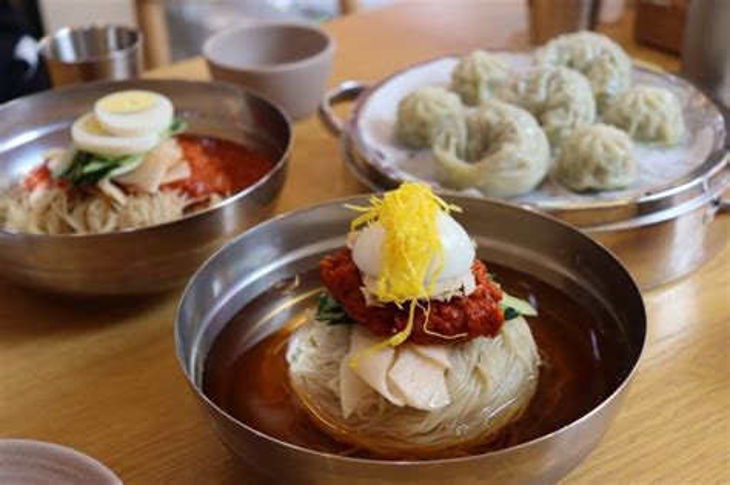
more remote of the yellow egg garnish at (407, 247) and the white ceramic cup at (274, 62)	white ceramic cup
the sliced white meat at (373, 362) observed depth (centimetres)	58
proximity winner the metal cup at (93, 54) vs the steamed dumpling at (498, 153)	steamed dumpling
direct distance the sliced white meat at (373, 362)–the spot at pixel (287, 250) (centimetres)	12
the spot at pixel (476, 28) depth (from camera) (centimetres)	105
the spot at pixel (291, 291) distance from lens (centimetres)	67
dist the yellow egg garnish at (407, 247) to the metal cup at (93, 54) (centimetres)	45
